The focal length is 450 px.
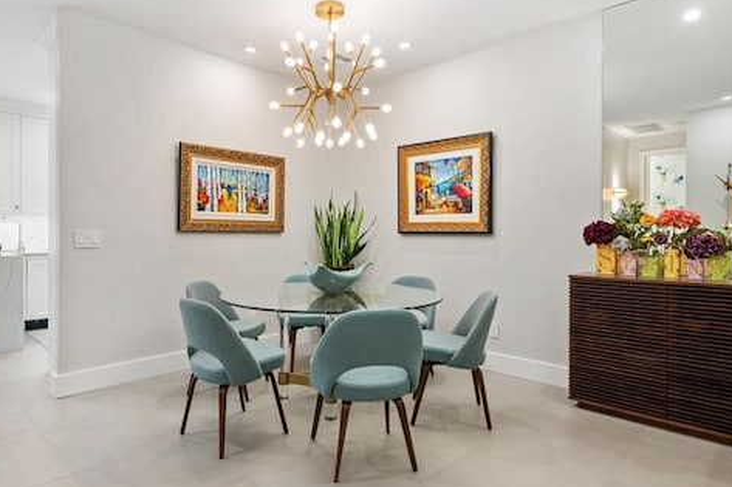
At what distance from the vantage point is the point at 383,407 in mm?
2986

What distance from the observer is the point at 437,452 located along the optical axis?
7.80ft

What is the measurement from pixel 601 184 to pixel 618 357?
120cm

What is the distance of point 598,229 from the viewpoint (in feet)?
10.0

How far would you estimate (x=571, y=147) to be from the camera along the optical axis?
3.49 m

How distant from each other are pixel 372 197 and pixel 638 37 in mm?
2468

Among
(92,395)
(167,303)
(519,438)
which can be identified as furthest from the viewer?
(167,303)

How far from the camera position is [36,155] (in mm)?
5230

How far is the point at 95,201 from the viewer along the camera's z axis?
3188 mm

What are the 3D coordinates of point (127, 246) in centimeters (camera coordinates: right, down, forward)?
(-185, 2, 338)

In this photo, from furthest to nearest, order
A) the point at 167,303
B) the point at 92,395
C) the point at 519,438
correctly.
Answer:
1. the point at 167,303
2. the point at 92,395
3. the point at 519,438

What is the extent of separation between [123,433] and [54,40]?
276 centimetres

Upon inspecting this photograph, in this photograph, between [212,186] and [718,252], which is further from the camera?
[212,186]

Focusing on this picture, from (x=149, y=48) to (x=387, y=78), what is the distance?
2213 mm

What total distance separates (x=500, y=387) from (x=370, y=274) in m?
1.76

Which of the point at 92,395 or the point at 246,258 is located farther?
the point at 246,258

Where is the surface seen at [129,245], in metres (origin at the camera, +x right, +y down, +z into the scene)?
(-1.84, 0.01, 3.38)

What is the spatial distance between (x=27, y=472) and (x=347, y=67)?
379 cm

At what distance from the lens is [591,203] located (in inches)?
134

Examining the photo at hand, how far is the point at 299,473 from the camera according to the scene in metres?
2.11

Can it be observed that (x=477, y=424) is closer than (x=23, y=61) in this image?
Yes

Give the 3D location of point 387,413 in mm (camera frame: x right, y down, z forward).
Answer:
(111, 941, 2528)

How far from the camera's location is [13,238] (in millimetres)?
5233
